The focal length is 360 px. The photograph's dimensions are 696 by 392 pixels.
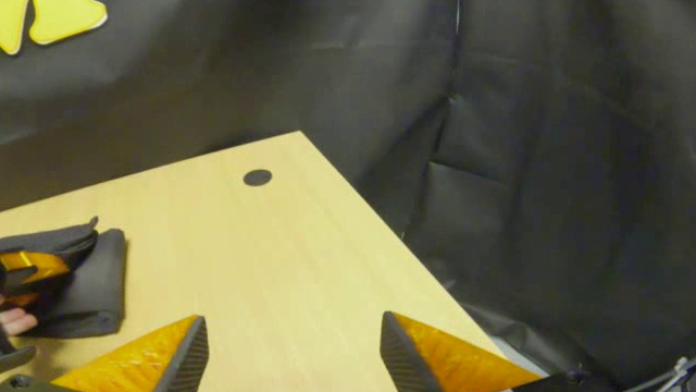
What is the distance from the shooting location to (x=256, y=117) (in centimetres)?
68.0

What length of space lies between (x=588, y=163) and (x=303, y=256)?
25.86 inches

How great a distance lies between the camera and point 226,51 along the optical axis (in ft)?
1.876

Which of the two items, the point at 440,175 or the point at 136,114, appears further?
the point at 440,175

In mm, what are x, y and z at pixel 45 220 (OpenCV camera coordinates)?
(-603, 67, 510)

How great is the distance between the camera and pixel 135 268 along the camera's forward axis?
43.5cm

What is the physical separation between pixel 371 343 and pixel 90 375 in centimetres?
31.3

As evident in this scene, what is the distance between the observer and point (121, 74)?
0.498m

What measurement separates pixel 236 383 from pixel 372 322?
0.165 m

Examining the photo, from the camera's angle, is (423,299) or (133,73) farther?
(133,73)

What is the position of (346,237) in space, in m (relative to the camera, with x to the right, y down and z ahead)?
(-0.001, 0.066, 0.483)

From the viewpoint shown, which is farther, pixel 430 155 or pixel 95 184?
pixel 430 155

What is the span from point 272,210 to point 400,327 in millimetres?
427

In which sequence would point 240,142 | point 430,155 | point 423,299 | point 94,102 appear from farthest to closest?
1. point 430,155
2. point 240,142
3. point 94,102
4. point 423,299

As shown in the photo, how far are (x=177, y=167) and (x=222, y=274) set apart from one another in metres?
0.326

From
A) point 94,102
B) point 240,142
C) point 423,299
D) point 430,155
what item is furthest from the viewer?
point 430,155

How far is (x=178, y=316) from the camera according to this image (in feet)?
1.220

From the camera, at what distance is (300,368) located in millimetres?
321

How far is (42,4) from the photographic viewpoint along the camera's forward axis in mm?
341

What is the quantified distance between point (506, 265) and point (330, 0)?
89.6cm

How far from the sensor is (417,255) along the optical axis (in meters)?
1.129

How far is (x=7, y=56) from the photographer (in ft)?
1.143

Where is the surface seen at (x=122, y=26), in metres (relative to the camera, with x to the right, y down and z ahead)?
(-0.383, -0.338, 0.450)
